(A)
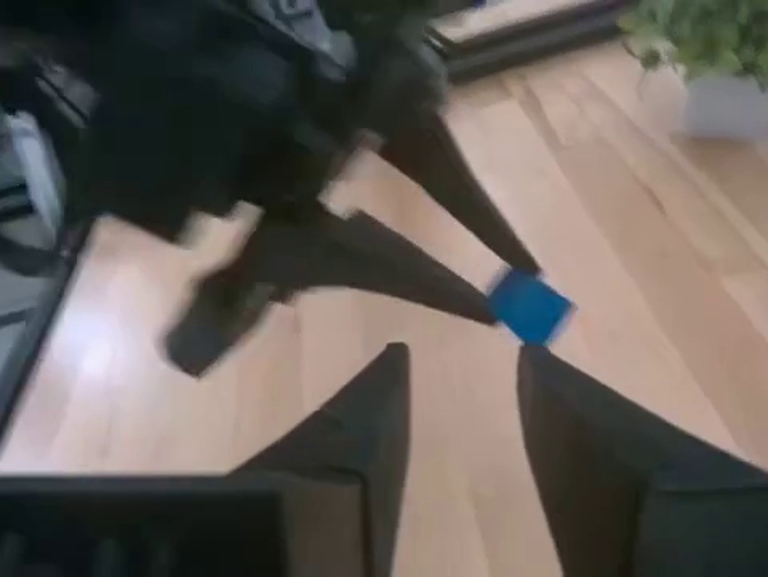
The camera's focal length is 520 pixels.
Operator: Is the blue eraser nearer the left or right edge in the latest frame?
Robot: right
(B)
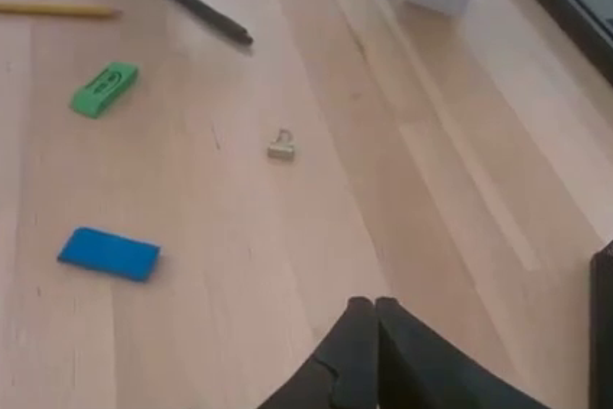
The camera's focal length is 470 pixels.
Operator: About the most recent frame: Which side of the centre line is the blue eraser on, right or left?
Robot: left
